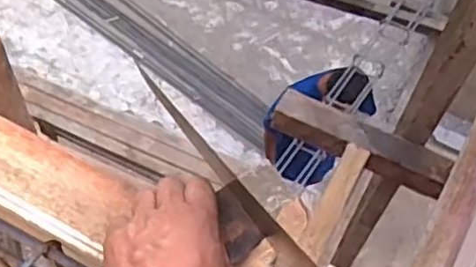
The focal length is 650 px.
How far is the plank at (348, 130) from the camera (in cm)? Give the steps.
Edges: (277, 105), (446, 181)
Real span ≈ 31.7 cm
Span in pixels = √((446 − 277)² + (181 − 105)²) = 185 px
Distance from the camera = focal length × real span ÷ span in pixels = 650 × 31.7 ÷ 185 = 111.4 cm
